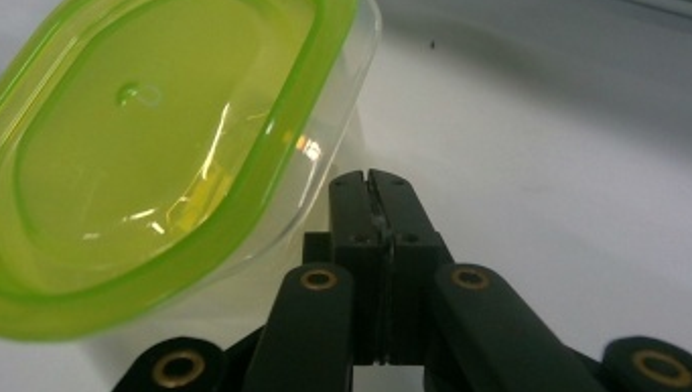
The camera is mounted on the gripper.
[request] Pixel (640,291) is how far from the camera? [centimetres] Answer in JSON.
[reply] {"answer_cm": 10.7}
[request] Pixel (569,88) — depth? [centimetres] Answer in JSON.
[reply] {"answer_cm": 13.3}
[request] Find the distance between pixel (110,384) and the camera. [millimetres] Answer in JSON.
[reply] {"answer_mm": 133}
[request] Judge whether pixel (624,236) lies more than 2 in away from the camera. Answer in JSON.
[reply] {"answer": true}
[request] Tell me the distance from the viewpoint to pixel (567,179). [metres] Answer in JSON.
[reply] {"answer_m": 0.122}
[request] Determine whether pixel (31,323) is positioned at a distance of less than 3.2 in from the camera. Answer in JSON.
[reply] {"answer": false}
